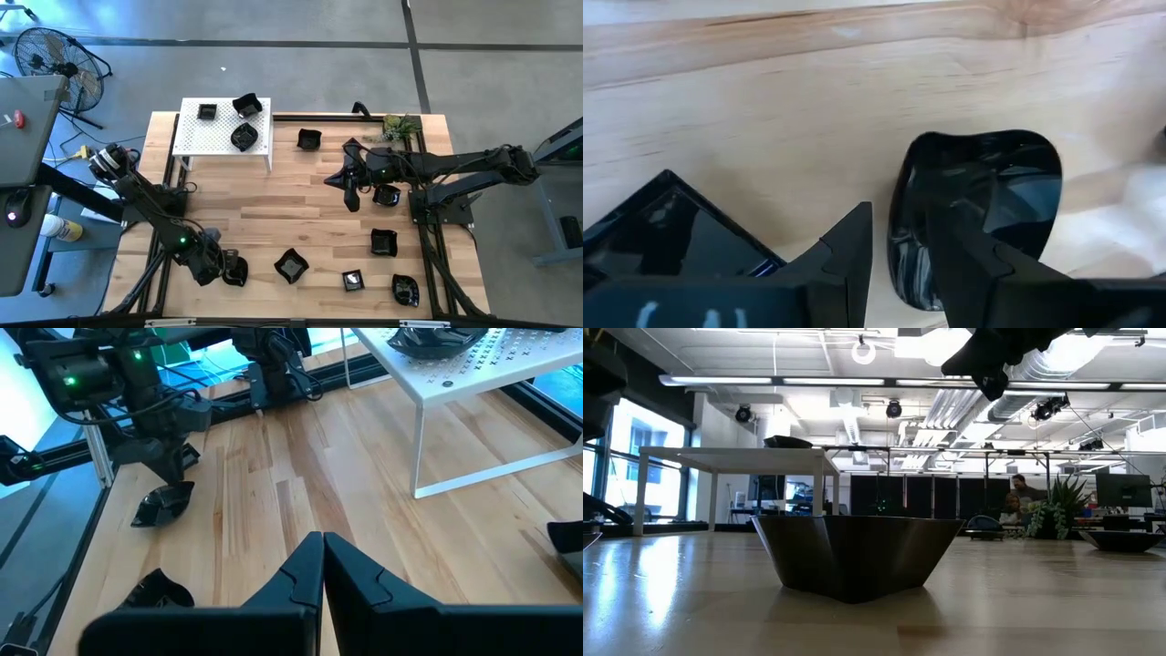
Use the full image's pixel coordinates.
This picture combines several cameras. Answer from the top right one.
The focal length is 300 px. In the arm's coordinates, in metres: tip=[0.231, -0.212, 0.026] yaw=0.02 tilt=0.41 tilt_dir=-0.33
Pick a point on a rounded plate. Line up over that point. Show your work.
Rounded plate: at (984, 200)
Going straight down, the gripper lands at: (901, 214)
Error right in the image ~ 0.035 m
Error up in the image ~ 0.000 m
Image right, in the arm's axes = (cos(yaw), sin(yaw)) = (cos(0.02), sin(0.02)) = (1.000, 0.020)
Image up, in the arm's axes = (-sin(yaw), cos(yaw)) = (-0.020, 1.000)
Move = error right * image right + error up * image up = 0.035 * (1.000, 0.020) + 0.000 * (-0.020, 1.000) = (0.035, 0.001) m
Target = tip + move = (0.231, -0.212) + (0.035, 0.001) = (0.266, -0.211) m
Length of the move = sqrt(0.035**2 + 0.001**2) = 0.035 m
Already lined up (within 0.02 m)? 0.035 >= 0.02, so no
